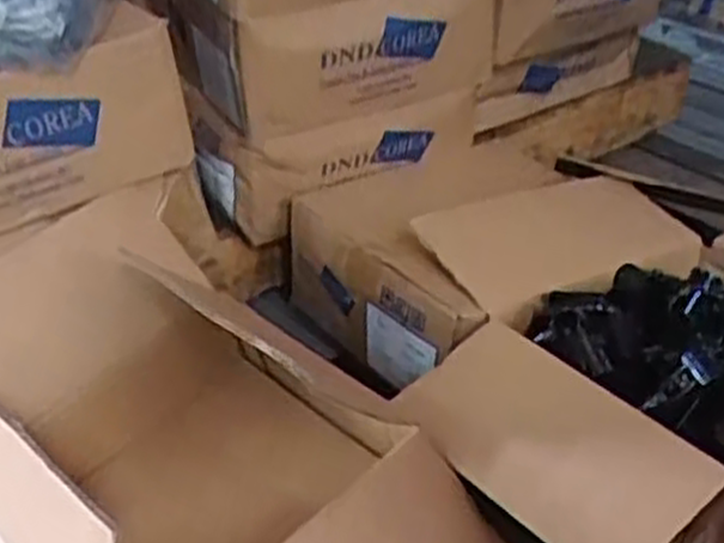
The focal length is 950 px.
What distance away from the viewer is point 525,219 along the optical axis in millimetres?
1047

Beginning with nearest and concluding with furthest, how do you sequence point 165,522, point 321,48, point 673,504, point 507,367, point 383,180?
point 673,504, point 507,367, point 165,522, point 321,48, point 383,180

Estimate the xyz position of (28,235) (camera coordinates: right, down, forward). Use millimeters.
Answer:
(-313, -33, 923)

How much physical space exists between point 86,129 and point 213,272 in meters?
0.267

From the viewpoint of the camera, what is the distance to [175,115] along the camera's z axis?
3.184 feet

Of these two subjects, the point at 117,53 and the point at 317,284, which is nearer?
the point at 117,53

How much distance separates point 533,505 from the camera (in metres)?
0.709

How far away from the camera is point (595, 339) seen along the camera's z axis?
0.842 meters

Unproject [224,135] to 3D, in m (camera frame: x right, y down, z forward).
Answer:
(-0.151, -0.150, 1.083)

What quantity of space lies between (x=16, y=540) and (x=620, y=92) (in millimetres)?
1041

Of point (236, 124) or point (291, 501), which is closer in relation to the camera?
point (291, 501)

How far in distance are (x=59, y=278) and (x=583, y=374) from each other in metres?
0.511

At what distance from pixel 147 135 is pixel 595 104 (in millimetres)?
687

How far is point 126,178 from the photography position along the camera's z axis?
3.119 ft

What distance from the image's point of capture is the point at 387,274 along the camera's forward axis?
3.122ft

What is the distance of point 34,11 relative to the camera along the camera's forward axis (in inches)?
32.57

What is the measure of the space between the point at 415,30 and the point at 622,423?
21.49 inches

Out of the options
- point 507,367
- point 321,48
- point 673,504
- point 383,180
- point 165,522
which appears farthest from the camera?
point 383,180

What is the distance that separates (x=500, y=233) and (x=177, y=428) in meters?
0.407

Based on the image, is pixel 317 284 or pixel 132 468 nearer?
pixel 132 468

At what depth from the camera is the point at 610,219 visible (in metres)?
1.067

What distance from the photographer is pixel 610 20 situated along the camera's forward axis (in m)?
1.283

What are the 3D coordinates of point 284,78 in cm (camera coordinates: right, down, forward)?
(-8.0, -20.3, 102.7)
